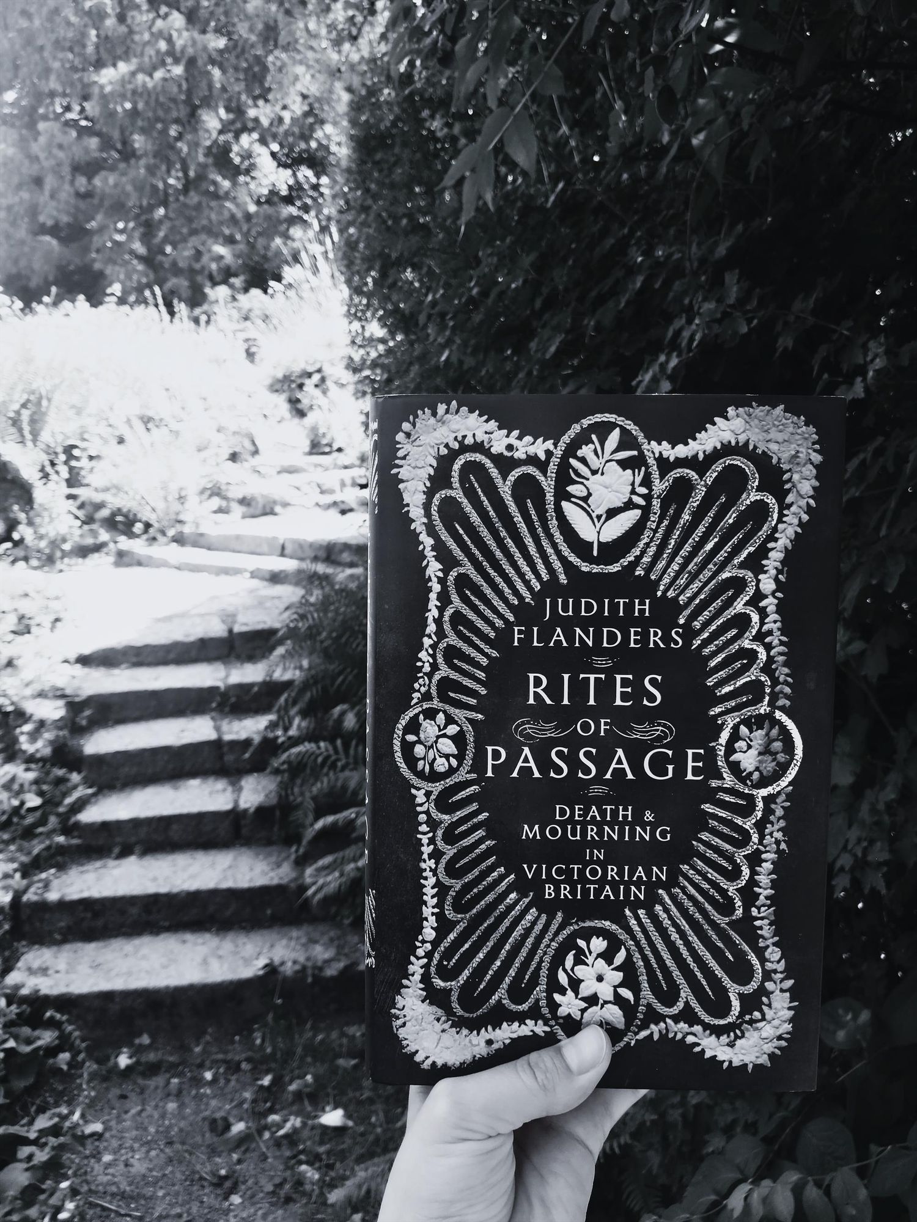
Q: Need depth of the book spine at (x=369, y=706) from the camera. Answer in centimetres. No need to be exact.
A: 50 centimetres
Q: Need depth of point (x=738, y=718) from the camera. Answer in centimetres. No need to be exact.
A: 50 centimetres
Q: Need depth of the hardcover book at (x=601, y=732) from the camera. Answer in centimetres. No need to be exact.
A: 50 centimetres
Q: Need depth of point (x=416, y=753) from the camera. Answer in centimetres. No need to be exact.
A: 50 centimetres
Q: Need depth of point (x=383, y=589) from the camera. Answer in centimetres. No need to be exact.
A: 50 centimetres
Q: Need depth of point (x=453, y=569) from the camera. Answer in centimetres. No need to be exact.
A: 50 centimetres
